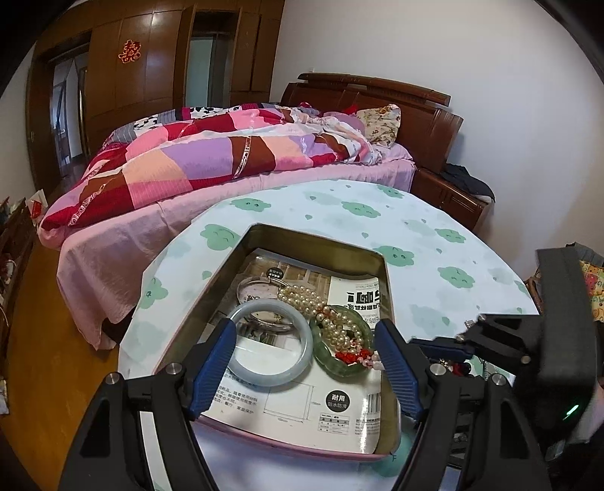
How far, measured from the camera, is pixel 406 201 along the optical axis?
1.480 feet

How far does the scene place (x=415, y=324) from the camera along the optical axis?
22.8cm

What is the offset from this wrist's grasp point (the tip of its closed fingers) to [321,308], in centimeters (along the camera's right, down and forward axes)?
(1.5, 0.7, 6.9)

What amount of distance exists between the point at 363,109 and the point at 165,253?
1.939 m

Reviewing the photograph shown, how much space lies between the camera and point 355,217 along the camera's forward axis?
37.8 cm

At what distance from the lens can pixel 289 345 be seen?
0.618ft

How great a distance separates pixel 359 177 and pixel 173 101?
2715 mm

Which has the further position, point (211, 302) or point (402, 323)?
point (402, 323)

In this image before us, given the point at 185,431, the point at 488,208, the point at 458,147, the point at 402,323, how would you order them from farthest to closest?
the point at 458,147
the point at 488,208
the point at 402,323
the point at 185,431

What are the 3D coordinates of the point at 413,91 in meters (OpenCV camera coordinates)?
(0.842, -1.296, 1.288)

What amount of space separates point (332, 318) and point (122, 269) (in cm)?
71.4

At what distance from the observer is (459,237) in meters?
0.381

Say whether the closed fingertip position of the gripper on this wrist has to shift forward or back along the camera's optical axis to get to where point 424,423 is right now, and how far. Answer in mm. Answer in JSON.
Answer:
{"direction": "back", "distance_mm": 79}

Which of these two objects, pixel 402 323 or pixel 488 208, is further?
pixel 488 208

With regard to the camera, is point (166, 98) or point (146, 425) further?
point (166, 98)

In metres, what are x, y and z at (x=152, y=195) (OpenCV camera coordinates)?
(-0.476, -0.204, 0.594)

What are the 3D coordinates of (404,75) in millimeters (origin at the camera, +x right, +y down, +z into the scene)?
(847, -1571, 1368)

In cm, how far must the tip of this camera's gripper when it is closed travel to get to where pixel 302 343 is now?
5.9

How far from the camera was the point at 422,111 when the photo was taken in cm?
127.2

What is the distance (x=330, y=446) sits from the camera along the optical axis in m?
0.123

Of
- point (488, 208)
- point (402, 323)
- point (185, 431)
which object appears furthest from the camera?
point (488, 208)

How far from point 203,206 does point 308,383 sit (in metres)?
0.676

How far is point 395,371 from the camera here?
8.5cm

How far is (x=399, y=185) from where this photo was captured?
1.320m

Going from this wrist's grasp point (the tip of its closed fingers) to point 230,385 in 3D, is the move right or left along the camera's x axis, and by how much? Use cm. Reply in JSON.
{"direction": "left", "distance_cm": 5.5}

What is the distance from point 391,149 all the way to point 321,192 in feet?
4.183

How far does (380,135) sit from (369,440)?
167.2 cm
